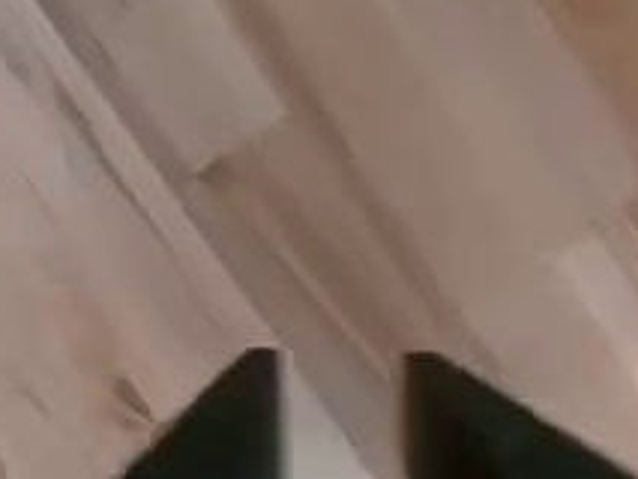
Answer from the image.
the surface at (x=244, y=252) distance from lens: 30.8 cm
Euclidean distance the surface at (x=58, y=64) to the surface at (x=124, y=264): 6.6 cm
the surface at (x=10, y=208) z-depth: 29.6 cm
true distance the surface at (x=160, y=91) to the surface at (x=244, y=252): 5.7 cm
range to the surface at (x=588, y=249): 32.7 cm
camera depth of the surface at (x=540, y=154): 32.4 cm
